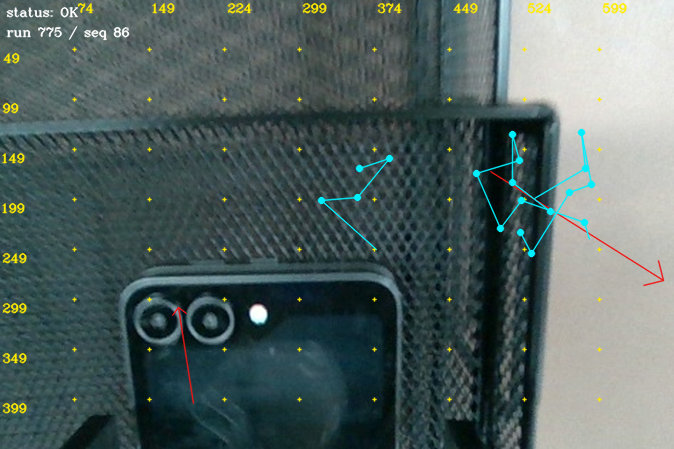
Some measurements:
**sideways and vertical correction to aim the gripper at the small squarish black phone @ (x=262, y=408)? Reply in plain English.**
I'd say 0.005 meters left and 0.015 meters up.

